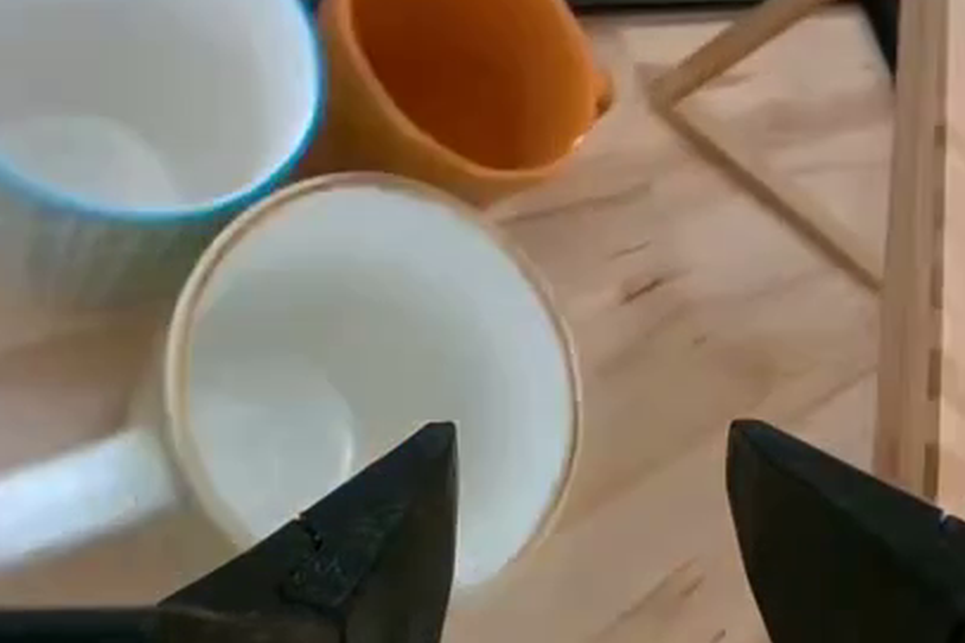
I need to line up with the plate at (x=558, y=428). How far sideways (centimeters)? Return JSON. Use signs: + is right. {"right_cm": null}
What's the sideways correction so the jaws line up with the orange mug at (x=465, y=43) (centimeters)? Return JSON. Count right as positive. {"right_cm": -3.1}
